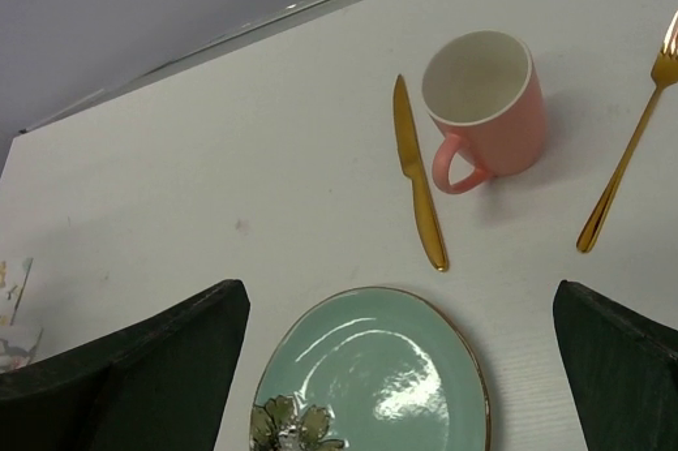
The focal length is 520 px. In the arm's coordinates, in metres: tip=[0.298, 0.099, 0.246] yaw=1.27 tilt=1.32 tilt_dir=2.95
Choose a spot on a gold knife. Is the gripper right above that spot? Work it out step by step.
Gold knife: at (419, 176)
Spot straight below the gripper: (546, 388)
Error right in the picture ≈ -0.090 m
Error up in the picture ≈ 0.186 m
Picture right, in the arm's axes = (cos(yaw), sin(yaw)) = (cos(1.27), sin(1.27)) = (0.296, 0.955)
Picture up, in the arm's axes = (-sin(yaw), cos(yaw)) = (-0.955, 0.296)
Move = error right × picture right + error up × picture up = -0.090 × (0.296, 0.955) + 0.186 × (-0.955, 0.296) = (-0.204, -0.031) m
New position = tip + move = (0.298, 0.099) + (-0.204, -0.031) = (0.094, 0.068) m
Length of the move = √((-0.204)² + (-0.031)²) = 0.206 m
Lined up (within 0.02 m)? 0.206 ≥ 0.02, so no
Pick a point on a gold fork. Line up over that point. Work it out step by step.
Gold fork: at (633, 150)
Spot straight below the gripper: (546, 388)
Error right in the picture ≈ 0.085 m
Error up in the picture ≈ 0.170 m
Picture right, in the arm's axes = (cos(yaw), sin(yaw)) = (cos(1.27), sin(1.27)) = (0.296, 0.955)
Picture up, in the arm's axes = (-sin(yaw), cos(yaw)) = (-0.955, 0.296)
Move = error right × picture right + error up × picture up = 0.085 × (0.296, 0.955) + 0.170 × (-0.955, 0.296) = (-0.137, 0.131) m
New position = tip + move = (0.298, 0.099) + (-0.137, 0.131) = (0.161, 0.230) m
Length of the move = √((-0.137)² + 0.131²) = 0.190 m
Lined up to begin with (within 0.02 m)? 0.190 ≥ 0.02, so no
